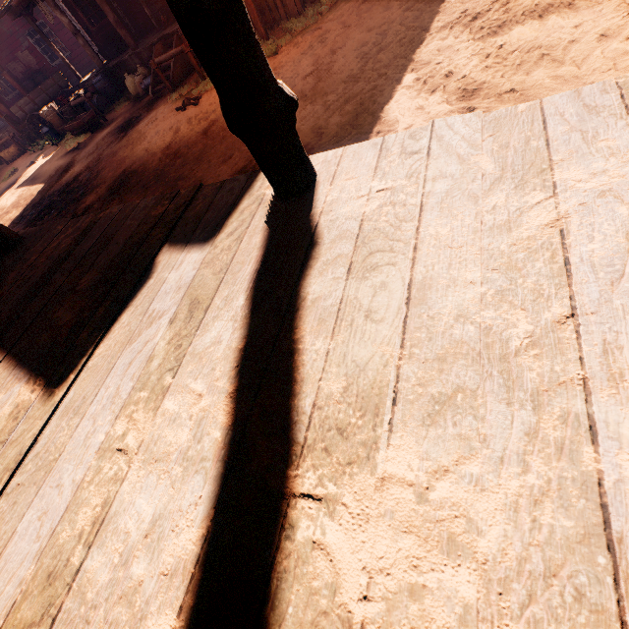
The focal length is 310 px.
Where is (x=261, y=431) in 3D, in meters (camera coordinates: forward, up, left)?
(1.10, -0.41, 0.18)

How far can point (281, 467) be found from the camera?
1008 mm

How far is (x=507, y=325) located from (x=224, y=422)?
1034mm

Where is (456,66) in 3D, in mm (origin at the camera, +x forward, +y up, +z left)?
(3826, 3019, -1728)

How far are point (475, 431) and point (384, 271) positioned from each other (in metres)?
0.66

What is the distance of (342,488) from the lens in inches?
35.5

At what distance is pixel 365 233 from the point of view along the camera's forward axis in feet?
4.74

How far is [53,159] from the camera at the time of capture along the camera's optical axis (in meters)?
11.9

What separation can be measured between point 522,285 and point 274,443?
0.97 m

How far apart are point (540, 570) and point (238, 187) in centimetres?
237

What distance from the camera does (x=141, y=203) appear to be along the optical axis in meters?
2.82

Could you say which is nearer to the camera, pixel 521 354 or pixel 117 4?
pixel 521 354

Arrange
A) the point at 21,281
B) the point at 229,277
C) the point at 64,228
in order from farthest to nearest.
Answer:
1. the point at 64,228
2. the point at 21,281
3. the point at 229,277

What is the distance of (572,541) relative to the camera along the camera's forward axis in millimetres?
681

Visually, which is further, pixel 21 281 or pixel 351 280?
pixel 21 281

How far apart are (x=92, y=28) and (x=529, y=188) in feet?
61.0

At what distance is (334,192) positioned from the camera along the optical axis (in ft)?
5.65

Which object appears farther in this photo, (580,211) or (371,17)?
(371,17)

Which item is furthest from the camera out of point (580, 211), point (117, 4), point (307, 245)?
point (117, 4)

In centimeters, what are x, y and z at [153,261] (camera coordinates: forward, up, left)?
(215, 36, 110)

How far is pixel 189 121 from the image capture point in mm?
7336

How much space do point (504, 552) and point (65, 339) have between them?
246cm

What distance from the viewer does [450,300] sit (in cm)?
110
